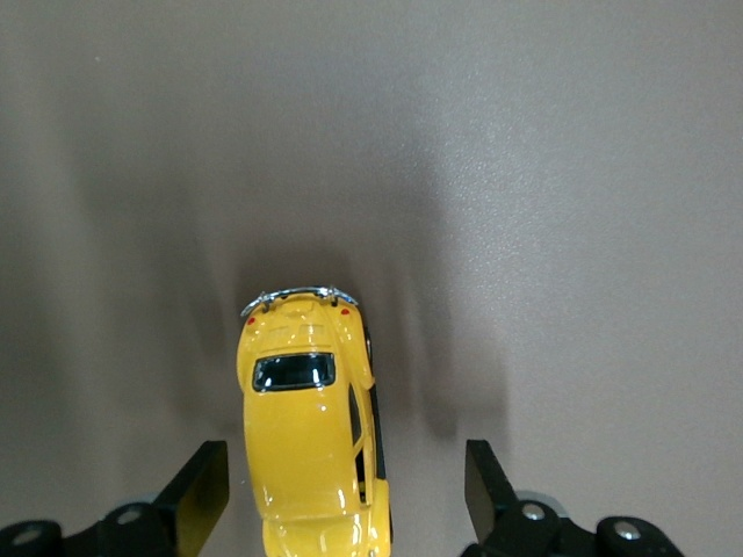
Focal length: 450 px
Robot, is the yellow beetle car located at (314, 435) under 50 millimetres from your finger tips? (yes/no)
Yes.

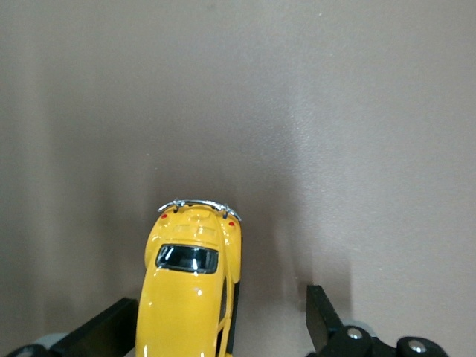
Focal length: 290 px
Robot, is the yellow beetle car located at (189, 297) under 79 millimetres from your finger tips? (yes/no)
Yes.

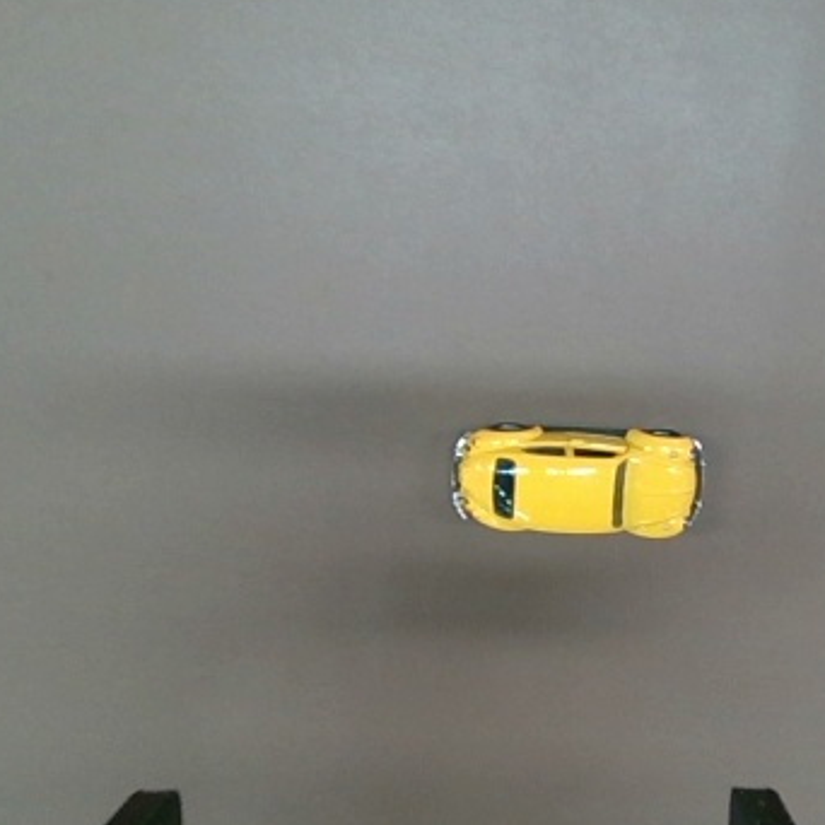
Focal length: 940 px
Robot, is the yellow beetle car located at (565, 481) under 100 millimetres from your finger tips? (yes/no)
No.

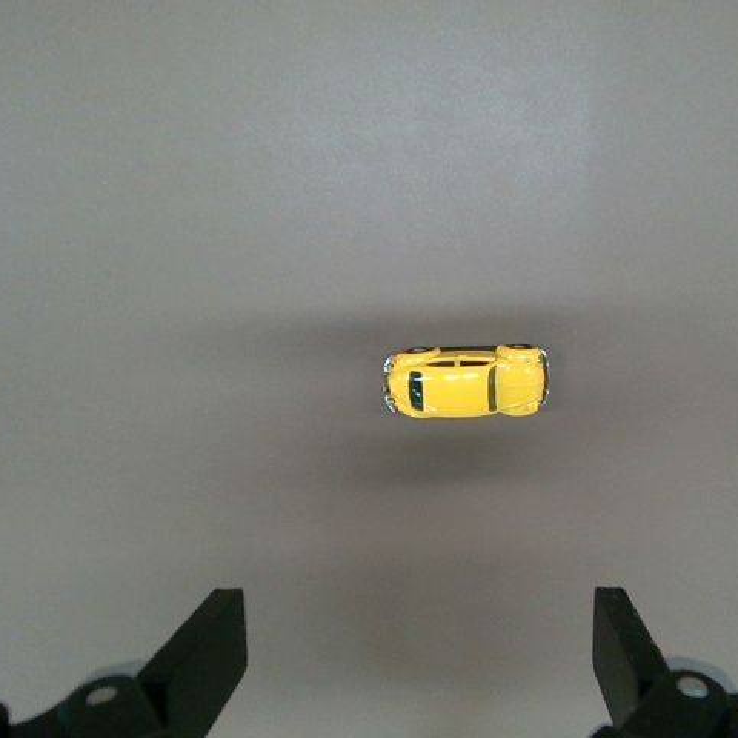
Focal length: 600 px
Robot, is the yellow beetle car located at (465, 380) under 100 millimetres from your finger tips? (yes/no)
No.

